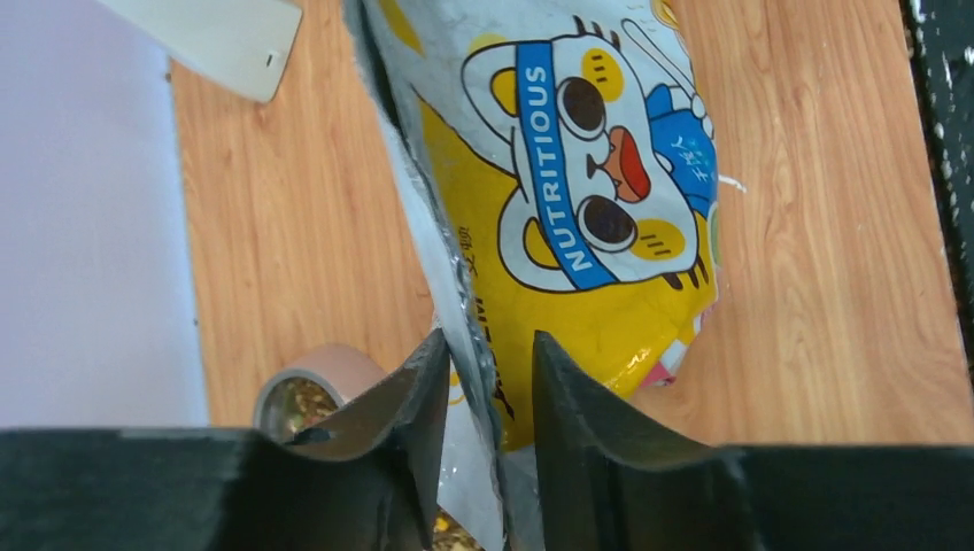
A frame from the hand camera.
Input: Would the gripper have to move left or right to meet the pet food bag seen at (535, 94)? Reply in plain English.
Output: I'm going with right.
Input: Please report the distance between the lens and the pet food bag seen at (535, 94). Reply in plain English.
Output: Roughly 18.7 cm.
